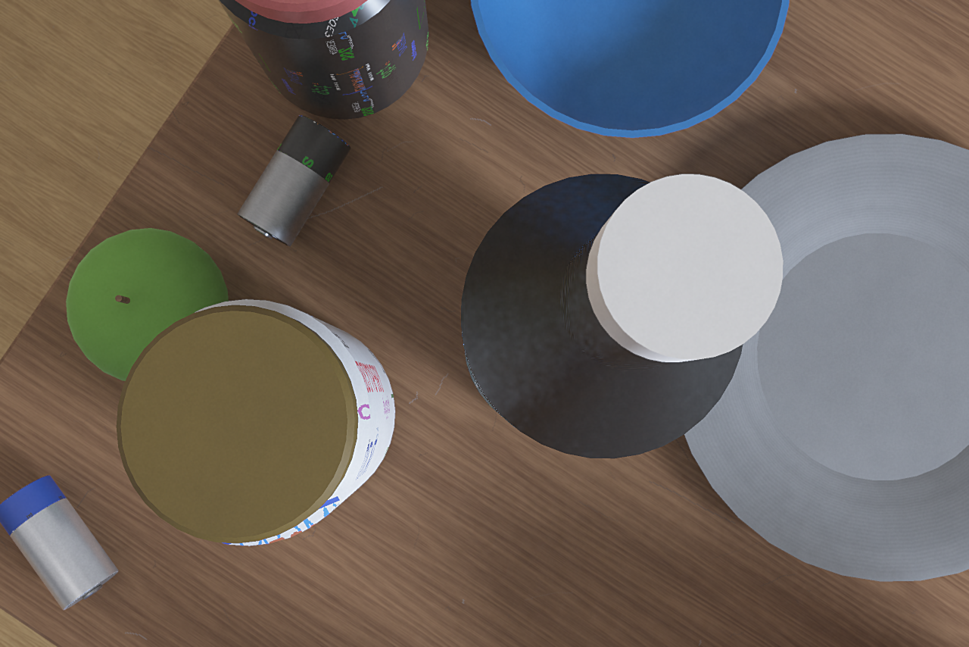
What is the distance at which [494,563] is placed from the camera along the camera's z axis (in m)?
0.47

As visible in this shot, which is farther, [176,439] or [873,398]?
[873,398]

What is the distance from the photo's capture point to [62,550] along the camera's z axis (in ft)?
1.46

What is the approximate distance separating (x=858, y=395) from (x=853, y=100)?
0.428 ft

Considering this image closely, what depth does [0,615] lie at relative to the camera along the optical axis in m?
1.25

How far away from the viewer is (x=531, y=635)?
18.46 inches

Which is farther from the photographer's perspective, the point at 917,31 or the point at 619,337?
the point at 917,31

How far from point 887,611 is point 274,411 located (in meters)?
0.29

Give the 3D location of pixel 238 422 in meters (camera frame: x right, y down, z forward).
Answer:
(-0.075, 0.030, 0.332)

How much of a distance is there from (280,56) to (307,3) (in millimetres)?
49

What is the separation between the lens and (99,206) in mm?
1285

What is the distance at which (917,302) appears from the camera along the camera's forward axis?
0.48 meters

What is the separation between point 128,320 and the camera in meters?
0.42

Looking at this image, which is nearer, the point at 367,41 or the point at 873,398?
the point at 367,41

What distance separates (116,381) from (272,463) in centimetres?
17.1

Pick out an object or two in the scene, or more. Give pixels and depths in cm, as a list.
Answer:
- bottle (630, 297): 17.6 cm
- battery (56, 542): 44.4 cm

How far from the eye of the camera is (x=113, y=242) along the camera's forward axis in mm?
429

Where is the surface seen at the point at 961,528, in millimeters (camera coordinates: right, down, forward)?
(201, 86, 461)
